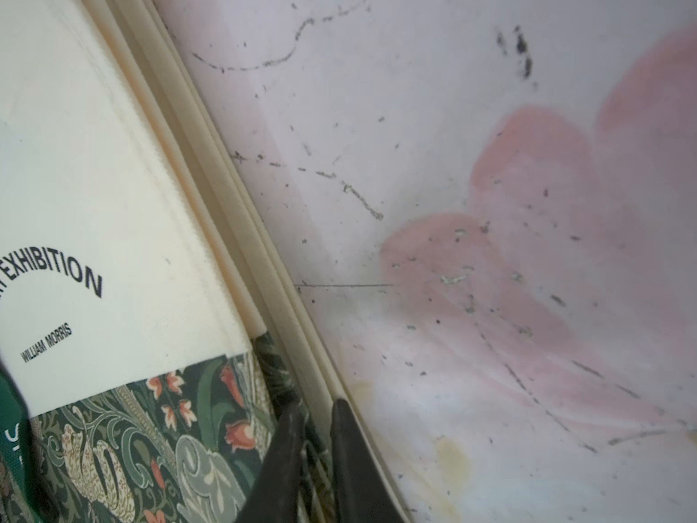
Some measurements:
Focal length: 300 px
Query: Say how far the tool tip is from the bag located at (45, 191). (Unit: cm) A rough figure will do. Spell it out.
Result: Fourteen centimetres.
